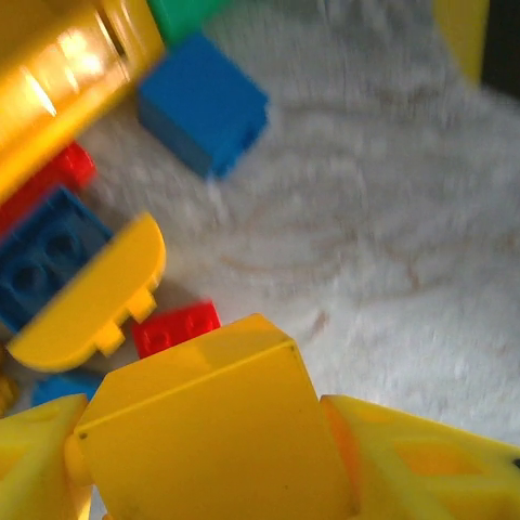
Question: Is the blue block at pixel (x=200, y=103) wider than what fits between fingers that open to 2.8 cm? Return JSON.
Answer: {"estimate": true}

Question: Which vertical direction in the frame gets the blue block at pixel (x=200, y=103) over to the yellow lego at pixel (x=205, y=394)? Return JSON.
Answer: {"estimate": "down"}

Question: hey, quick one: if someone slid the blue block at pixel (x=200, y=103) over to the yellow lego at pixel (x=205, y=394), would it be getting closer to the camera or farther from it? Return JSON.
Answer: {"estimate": "closer"}

